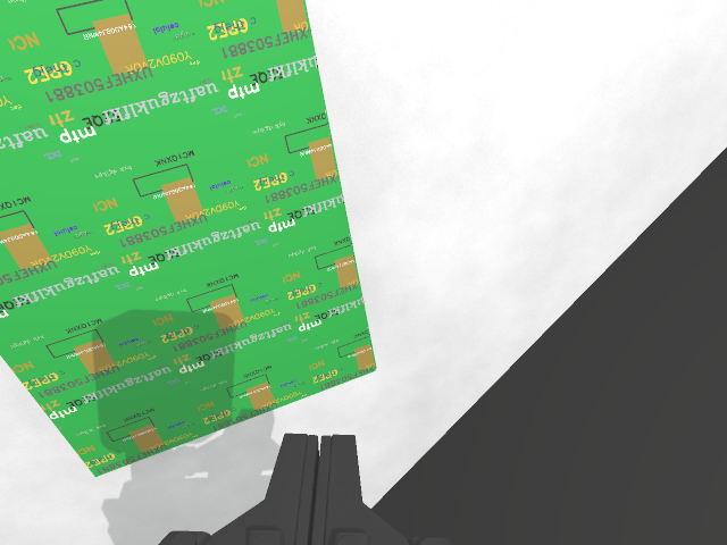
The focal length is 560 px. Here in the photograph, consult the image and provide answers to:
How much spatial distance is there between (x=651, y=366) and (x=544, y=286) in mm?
332

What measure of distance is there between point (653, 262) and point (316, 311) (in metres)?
0.503

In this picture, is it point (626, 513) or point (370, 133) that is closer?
point (370, 133)

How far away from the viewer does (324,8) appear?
0.190m

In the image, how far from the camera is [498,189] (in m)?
0.258

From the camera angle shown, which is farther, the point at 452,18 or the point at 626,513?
the point at 626,513

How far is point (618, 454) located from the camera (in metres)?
0.551

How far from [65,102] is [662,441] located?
1.842ft

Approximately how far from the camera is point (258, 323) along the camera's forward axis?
0.226 metres

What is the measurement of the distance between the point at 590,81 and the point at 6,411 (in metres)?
0.286

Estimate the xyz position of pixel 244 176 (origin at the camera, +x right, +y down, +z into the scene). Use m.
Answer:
(-0.041, -0.033, 0.190)

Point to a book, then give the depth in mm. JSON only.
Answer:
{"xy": [169, 220], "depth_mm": 190}

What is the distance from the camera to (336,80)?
0.671 feet

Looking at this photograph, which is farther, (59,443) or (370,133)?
(59,443)

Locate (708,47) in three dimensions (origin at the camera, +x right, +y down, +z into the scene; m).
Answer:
(0.158, -0.103, 0.255)

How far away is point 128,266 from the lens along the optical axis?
7.61 inches

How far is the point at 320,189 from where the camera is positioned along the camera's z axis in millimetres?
203

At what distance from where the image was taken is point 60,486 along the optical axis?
0.265 meters
